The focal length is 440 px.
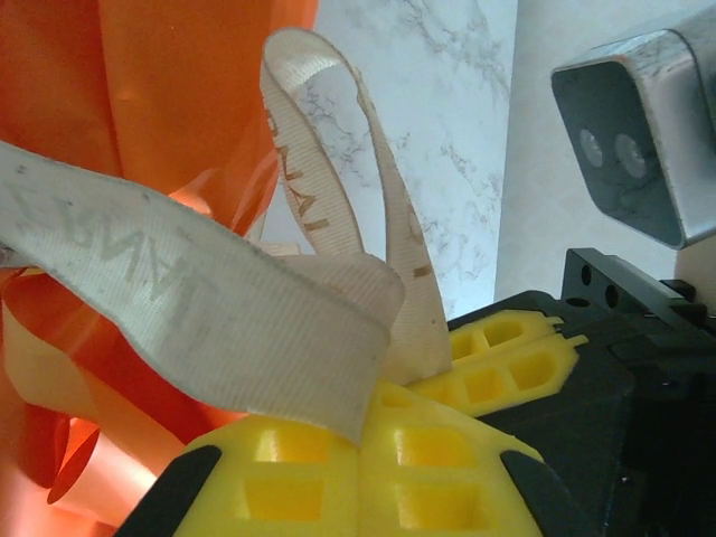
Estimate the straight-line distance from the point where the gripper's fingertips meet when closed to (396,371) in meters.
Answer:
0.014

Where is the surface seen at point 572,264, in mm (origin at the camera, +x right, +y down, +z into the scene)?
(71, -1, 144)

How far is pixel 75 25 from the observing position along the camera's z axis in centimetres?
9.5

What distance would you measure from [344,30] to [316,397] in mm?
265

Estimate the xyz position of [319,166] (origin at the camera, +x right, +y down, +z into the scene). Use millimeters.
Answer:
(-9, -24, 104)

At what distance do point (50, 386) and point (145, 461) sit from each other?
0.094 feet

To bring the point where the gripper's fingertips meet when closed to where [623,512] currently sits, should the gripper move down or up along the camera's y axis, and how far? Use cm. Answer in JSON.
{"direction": "down", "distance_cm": 2.5}

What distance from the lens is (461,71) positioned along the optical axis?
427 mm

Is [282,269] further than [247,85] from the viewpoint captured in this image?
No

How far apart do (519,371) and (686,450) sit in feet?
0.115

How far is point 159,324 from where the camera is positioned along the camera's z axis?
63 mm

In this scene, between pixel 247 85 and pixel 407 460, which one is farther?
pixel 247 85

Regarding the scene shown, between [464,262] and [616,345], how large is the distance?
0.388 metres

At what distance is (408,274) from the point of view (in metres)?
0.095

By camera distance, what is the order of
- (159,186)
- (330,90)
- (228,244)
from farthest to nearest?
1. (330,90)
2. (159,186)
3. (228,244)

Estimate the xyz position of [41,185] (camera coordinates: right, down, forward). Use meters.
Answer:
(-0.046, -0.012, 0.064)

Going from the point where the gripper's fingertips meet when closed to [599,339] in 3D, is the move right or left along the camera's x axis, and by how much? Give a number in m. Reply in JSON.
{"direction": "right", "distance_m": 0.054}

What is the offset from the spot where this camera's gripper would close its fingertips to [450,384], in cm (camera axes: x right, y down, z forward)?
(2.2, -0.1, 1.1)

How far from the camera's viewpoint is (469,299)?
19.62 inches

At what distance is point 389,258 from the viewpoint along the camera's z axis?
0.092 metres

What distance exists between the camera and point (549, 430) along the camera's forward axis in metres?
0.085

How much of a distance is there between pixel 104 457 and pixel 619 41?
0.147 meters

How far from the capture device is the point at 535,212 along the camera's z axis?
1.967 feet

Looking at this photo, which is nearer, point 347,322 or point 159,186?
point 347,322

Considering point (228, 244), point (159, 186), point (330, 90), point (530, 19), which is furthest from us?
point (530, 19)

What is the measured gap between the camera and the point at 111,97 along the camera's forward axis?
0.098 metres

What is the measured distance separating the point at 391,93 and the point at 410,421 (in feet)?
0.964
